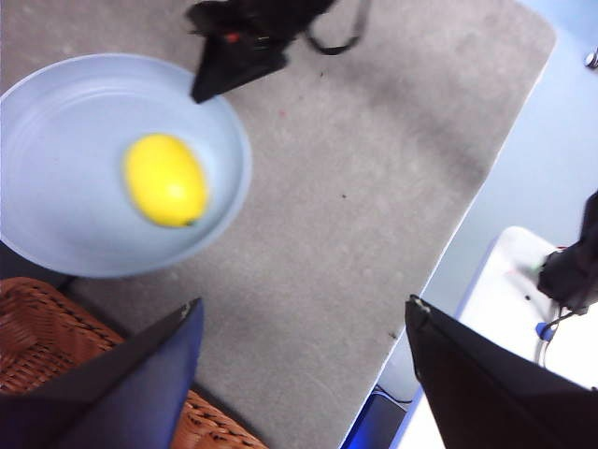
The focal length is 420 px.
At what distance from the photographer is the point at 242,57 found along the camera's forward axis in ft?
1.19

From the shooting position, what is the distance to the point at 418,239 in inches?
18.80

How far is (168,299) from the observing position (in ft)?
1.32

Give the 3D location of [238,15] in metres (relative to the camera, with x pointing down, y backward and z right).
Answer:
(-0.169, -0.343, -0.054)

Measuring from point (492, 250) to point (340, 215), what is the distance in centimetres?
18.0

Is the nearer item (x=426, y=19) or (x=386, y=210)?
(x=386, y=210)

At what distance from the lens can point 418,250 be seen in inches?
18.55

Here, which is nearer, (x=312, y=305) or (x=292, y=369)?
(x=292, y=369)

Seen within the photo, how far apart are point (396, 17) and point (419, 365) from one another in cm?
64.4

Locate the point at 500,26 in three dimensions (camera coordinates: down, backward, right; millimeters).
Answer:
(-315, -678, 308)

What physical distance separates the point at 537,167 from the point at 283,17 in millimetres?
1405

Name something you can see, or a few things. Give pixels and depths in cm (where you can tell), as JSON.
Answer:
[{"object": "lemon", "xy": [166, 181]}, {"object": "plate", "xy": [65, 235], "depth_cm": 39.1}, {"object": "wicker basket", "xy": [37, 341], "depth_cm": 35.9}]

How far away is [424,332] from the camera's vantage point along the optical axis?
4.49 inches

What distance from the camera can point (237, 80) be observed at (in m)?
0.39

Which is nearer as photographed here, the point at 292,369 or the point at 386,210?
the point at 292,369

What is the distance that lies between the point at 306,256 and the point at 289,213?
54 millimetres

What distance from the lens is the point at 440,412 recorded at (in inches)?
4.24

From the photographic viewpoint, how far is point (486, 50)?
0.65 metres
